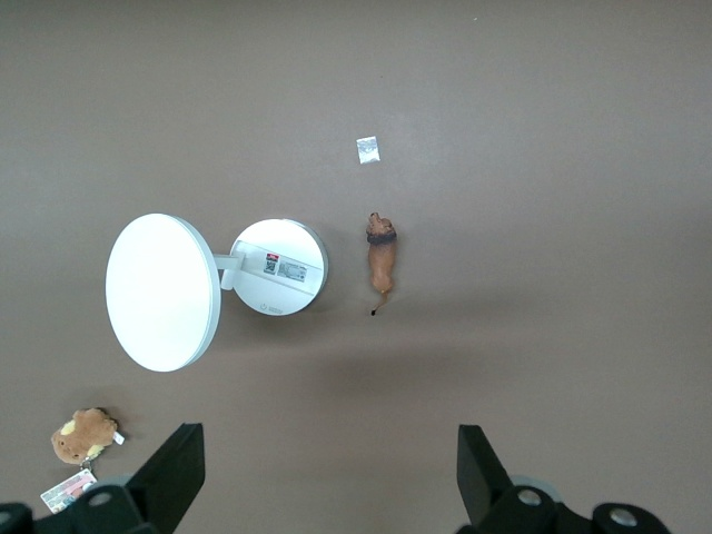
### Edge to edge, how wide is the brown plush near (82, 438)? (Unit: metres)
Somewhere near 0.06 metres.

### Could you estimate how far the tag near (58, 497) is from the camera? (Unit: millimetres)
Roughly 619 millimetres.

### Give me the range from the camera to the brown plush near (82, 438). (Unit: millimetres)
The camera is 569 millimetres from the brown plush near (82, 438).

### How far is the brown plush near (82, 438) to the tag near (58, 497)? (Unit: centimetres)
roughly 13 centimetres

